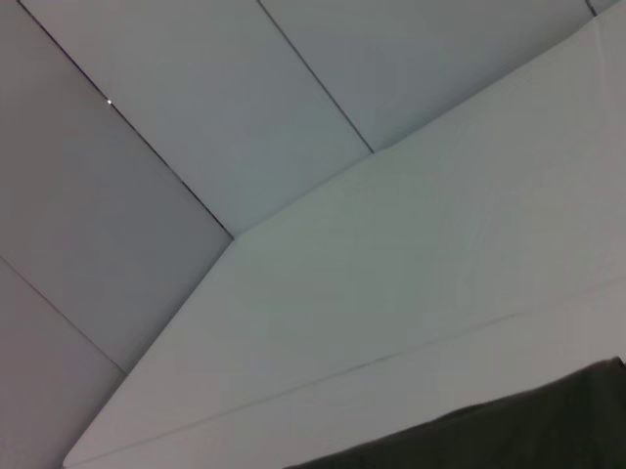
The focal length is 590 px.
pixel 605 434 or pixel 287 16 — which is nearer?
pixel 605 434

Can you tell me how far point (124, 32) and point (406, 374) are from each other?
887 millimetres

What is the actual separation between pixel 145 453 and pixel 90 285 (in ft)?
1.39

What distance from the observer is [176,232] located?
46.92 inches

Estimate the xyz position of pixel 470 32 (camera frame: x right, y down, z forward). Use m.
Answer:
(0.221, -0.296, 0.868)

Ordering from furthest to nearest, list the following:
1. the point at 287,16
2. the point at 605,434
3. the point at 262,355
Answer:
the point at 287,16
the point at 262,355
the point at 605,434

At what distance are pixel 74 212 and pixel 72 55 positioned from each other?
0.32m

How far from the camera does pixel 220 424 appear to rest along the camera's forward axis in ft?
1.97

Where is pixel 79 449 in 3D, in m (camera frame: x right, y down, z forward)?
(-0.341, 0.305, 0.854)

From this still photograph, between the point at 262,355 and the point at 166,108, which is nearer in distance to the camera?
the point at 262,355

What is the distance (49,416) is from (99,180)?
428mm

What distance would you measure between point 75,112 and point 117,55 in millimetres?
133

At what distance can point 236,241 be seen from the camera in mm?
1265

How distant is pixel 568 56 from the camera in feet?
2.54

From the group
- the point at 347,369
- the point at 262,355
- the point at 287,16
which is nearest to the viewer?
the point at 347,369

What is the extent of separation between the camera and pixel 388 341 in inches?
19.75

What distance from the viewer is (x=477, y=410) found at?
1.183 ft

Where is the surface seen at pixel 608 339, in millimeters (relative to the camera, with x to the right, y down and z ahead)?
(166, 59, 342)

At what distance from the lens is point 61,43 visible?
3.703 ft

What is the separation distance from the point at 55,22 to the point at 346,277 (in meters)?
0.81

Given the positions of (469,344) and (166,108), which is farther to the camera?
(166,108)

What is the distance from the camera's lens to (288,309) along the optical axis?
2.406 ft

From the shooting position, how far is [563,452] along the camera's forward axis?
286mm
